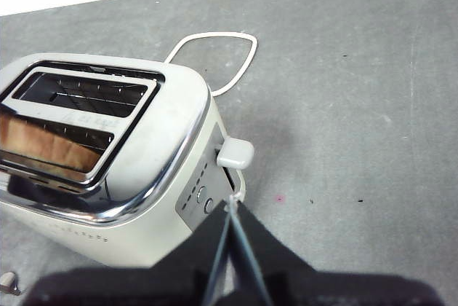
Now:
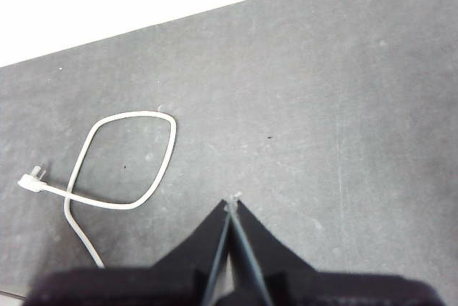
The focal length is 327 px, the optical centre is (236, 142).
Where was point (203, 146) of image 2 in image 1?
[280, 59]
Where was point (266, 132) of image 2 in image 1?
[342, 52]
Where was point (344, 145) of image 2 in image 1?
[418, 64]
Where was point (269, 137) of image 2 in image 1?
[344, 55]
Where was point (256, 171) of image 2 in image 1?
[329, 79]
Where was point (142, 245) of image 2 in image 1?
hidden
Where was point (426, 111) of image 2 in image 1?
out of view
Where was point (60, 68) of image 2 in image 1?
[157, 2]
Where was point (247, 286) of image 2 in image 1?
on the gripper
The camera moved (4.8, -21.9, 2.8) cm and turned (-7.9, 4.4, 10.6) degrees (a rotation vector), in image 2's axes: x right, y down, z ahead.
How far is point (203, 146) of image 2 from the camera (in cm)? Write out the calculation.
In image 1: (280, 59)
Lens distortion: small
With the camera's turn undone = (280, 59) rotated by (7.9, -4.4, -10.6) degrees = (235, 5)
Shift in y = 5 − 146 = -141 px
Pixels from centre = 5 − 142 = -137 px
Depth = (focal length × move down − pixels from centre × move ahead) / shift = (327 × (-21.9) − (-137) × 2.8) / (-141) = (-7161.3 − (-383.6)) / (-141) = -6777.7 / (-141) = 48.1 cm
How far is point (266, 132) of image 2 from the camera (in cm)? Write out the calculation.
In image 1: (342, 52)
Lens distortion: small
With the camera's turn undone = (342, 52) rotated by (7.9, -4.4, -10.6) degrees = (297, -13)
Shift in y = -13 − 132 = -145 px
Pixels from centre = -13 − 142 = -155 px
Depth = (focal length × move down − pixels from centre × move ahead) / shift = (327 × (-21.9) − (-155) × 2.8) / (-145) = (-7161.3 − (-434)) / (-145) = -6727.3 / (-145) = 46.4 cm
